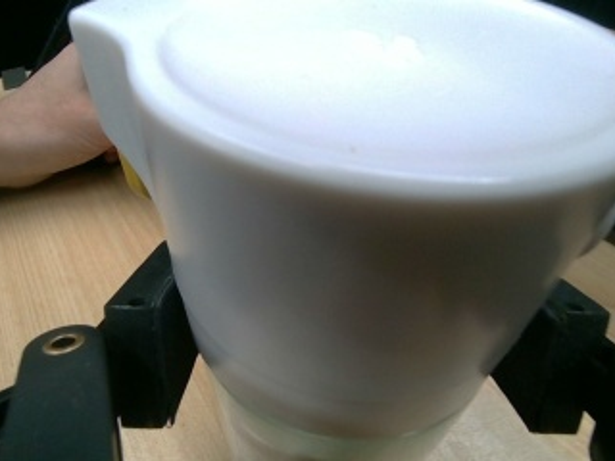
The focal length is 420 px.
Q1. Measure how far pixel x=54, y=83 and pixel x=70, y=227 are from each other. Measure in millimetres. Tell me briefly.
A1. Just about 75 millimeters.

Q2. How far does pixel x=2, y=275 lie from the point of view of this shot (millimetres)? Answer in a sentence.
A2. I'd say 188 millimeters.

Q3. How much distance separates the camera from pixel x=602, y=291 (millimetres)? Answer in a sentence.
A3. I'd say 166 millimeters.

